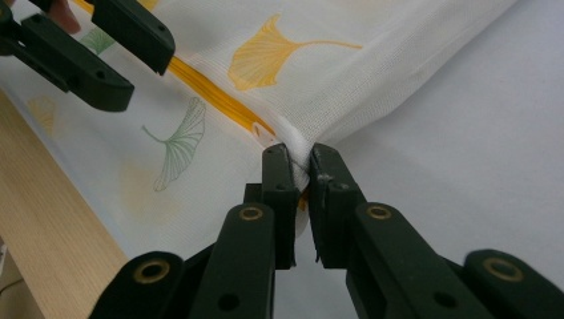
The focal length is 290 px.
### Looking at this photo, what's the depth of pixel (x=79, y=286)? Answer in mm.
182 mm.

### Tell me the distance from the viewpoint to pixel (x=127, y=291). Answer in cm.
5.1 cm.

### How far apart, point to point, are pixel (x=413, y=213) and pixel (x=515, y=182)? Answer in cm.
4.9 cm.

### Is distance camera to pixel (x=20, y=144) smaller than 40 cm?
Yes.

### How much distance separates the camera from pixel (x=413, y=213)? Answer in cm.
13.8 cm.

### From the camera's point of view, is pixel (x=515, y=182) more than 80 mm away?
Yes.

